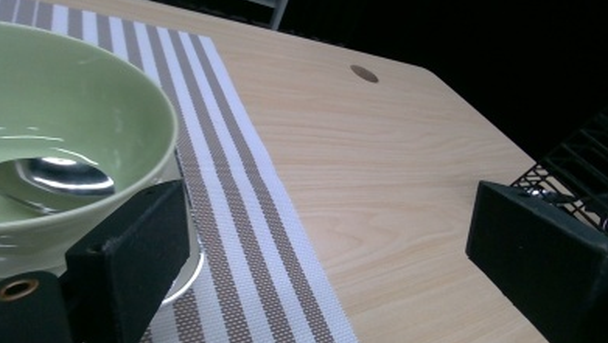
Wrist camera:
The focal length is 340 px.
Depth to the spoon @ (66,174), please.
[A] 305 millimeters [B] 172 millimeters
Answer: B
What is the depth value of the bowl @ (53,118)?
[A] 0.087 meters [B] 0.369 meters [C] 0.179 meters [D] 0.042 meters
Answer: C
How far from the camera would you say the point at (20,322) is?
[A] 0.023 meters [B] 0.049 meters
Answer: B
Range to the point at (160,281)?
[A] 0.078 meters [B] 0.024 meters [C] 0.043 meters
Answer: A
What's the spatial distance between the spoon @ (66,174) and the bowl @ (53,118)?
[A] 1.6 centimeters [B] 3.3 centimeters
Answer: B
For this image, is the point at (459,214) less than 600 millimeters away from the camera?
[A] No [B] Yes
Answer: B
